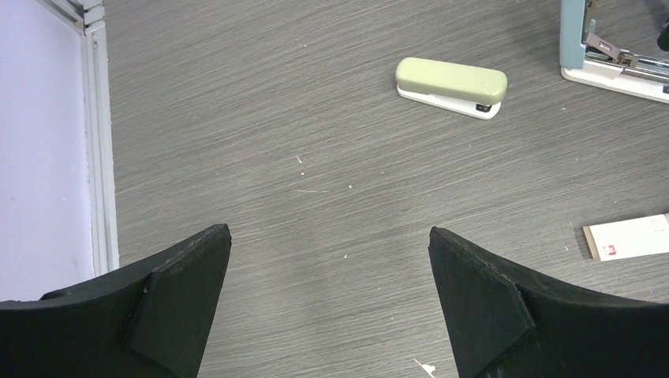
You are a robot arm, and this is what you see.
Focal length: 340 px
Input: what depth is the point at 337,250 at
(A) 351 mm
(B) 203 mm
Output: A
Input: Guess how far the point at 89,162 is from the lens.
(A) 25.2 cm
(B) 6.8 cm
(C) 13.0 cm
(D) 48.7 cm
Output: D
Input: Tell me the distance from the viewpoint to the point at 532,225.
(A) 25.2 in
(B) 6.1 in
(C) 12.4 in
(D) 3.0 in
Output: C
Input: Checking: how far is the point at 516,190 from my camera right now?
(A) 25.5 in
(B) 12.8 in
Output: B
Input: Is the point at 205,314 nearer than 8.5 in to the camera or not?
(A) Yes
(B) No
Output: A
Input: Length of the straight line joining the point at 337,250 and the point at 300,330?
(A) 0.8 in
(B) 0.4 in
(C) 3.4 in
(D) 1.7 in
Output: C
